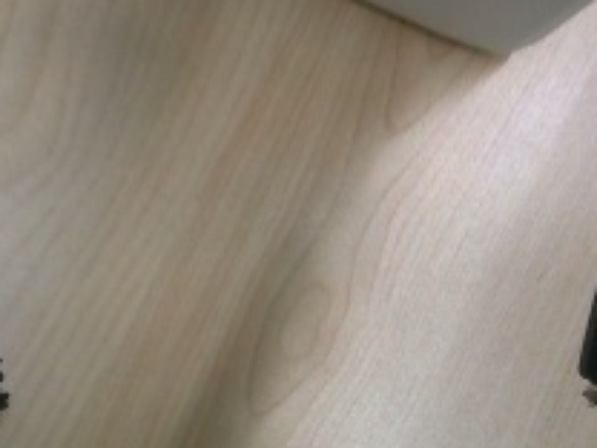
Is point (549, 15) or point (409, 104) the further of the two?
point (409, 104)

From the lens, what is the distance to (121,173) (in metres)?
0.19

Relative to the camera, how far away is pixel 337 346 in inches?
7.63

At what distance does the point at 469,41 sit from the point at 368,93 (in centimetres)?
3.6

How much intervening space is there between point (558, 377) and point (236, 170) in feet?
0.39

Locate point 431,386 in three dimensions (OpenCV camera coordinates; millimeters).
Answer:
(40, 50, 195)

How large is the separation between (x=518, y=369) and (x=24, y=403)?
0.15m

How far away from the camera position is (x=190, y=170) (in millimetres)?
196

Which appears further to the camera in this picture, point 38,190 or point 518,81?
point 518,81

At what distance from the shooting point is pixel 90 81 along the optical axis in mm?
196

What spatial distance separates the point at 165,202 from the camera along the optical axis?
0.19 metres

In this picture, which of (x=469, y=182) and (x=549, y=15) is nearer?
(x=549, y=15)

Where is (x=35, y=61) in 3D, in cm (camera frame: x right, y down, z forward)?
(-8.5, -5.3, 19.5)

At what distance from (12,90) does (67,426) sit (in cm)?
10.8

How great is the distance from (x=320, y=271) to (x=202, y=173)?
0.05 metres

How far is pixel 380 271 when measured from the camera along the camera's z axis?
0.651 ft

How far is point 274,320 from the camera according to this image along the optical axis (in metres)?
0.19

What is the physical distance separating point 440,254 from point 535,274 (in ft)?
0.10

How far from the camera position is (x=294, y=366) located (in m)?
0.19

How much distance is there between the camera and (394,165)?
0.667 ft

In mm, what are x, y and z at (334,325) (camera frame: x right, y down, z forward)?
(11, 32, 194)
